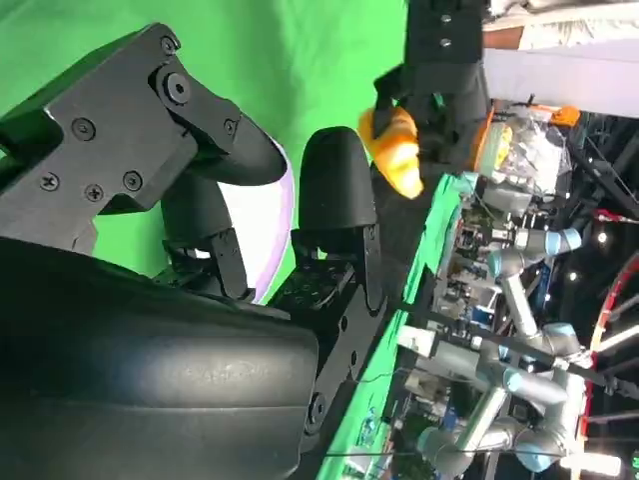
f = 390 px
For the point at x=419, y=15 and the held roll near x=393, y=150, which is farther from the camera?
held roll near x=393, y=150
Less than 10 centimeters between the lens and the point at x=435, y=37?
no
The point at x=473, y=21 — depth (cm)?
22.2
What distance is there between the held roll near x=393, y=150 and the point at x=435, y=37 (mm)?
72
